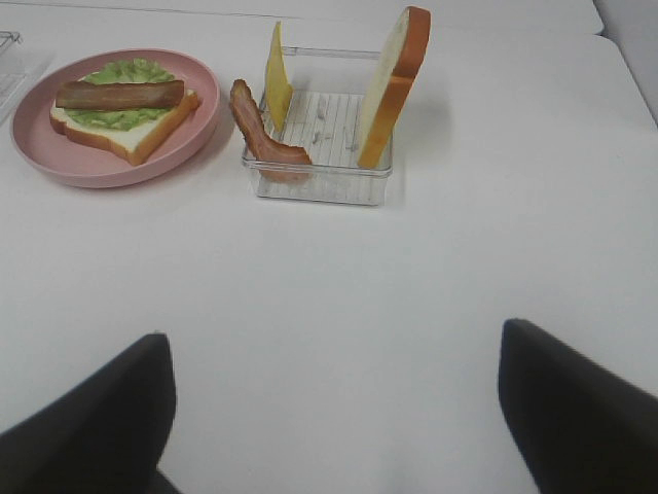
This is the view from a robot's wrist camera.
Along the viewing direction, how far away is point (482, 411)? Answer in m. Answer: 0.356
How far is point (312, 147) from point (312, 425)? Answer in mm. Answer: 284
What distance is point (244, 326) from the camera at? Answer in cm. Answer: 39.9
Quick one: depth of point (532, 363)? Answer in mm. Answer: 104
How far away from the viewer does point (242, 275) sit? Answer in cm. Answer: 43.1
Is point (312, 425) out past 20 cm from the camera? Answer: yes
